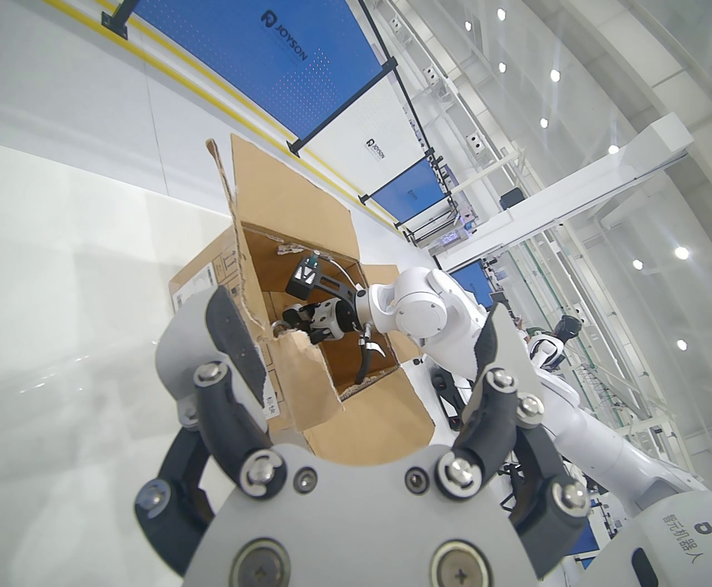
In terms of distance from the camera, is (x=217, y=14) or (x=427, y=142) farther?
(x=427, y=142)

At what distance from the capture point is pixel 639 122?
16.115ft

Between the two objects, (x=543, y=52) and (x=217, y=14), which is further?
(x=543, y=52)

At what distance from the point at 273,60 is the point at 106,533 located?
2454 millimetres

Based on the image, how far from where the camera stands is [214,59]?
5.402 feet

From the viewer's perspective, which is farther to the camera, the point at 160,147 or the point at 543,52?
the point at 543,52

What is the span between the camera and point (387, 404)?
1.392 feet

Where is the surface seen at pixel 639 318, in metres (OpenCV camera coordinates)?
(7.040, 0.629, 6.258)

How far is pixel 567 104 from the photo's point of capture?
5.798 meters

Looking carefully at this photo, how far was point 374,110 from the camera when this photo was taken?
7.995 feet

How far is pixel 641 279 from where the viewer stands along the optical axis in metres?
6.275

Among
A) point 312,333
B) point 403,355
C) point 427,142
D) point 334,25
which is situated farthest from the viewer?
point 427,142

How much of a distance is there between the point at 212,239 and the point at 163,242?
3.54 inches

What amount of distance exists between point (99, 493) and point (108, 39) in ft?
6.985

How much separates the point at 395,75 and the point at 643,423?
9.536m

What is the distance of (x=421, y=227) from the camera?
17.454 ft

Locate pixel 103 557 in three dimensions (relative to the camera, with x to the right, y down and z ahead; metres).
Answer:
(-0.229, 0.234, 0.202)

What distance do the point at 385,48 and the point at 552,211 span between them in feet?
17.908

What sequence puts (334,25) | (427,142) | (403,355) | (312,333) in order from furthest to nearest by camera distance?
1. (427,142)
2. (334,25)
3. (403,355)
4. (312,333)

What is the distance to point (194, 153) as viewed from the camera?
56.68 inches

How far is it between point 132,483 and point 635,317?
9418 millimetres

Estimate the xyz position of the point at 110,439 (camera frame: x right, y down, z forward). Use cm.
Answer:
(-25.3, 14.6, 24.9)

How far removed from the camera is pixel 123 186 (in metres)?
0.368
